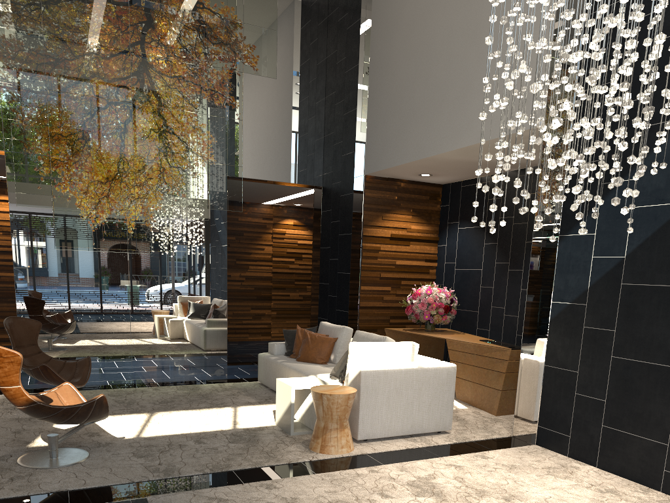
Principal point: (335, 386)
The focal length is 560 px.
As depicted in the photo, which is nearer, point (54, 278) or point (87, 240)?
point (87, 240)

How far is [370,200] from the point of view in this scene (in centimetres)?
780

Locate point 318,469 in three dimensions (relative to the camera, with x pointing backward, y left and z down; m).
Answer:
(-4.33, 0.12, 0.63)

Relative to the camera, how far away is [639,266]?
4.16 meters

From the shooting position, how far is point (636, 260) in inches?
164

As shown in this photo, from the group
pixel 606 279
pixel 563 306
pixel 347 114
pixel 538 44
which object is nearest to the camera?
pixel 538 44

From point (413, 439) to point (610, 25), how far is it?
11.1 feet

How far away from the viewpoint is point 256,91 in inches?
322

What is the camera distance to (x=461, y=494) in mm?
3904

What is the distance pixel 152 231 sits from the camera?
706 centimetres

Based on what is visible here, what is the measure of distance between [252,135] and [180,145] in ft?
5.24

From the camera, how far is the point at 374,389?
4.93 m

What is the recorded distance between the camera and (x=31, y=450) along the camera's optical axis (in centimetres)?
447

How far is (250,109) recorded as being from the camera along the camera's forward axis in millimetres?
8179

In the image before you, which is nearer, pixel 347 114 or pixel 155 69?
pixel 155 69

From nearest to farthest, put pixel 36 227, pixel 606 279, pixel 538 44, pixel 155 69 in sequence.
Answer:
pixel 538 44 → pixel 606 279 → pixel 155 69 → pixel 36 227

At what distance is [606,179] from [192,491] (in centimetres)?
387

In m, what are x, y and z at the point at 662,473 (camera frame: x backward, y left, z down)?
(-4.09, -2.37, 0.63)

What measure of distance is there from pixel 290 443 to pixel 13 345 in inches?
118

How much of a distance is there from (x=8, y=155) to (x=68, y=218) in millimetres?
845

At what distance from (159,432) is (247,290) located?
7016mm

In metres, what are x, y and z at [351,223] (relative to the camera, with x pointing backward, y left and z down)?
(-8.11, -0.23, -2.35)

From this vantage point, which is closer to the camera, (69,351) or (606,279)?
(606,279)
